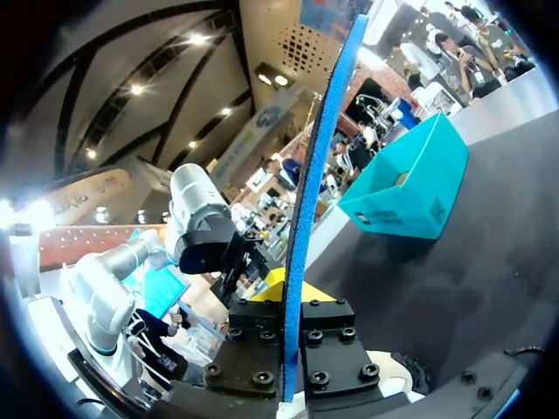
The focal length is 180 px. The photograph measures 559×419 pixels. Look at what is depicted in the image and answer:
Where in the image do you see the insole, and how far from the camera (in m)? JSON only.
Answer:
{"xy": [323, 157], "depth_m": 0.060}

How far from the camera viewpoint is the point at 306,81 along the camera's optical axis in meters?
5.155

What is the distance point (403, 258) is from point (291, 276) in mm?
372

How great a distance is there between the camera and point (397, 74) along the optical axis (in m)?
3.739

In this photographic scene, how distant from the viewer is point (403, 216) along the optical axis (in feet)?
1.096

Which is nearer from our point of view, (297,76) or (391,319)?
(391,319)

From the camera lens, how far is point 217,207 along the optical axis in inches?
12.04

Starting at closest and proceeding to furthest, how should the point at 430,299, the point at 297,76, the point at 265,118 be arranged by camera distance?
the point at 430,299 → the point at 297,76 → the point at 265,118

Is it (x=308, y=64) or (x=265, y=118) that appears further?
(x=265, y=118)

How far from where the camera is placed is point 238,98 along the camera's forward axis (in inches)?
220.67

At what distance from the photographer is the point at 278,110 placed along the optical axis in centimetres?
598.1

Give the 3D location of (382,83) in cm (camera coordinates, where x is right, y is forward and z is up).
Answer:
(292.9, 432.6, 428.4)

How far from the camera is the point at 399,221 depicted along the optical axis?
0.361 meters

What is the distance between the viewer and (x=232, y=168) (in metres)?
6.592

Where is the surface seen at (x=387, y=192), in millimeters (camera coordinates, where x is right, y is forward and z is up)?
(183, 320, 43)

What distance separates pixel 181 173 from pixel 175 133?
619.7 cm

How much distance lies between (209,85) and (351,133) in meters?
5.091

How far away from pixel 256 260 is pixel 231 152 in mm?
7102
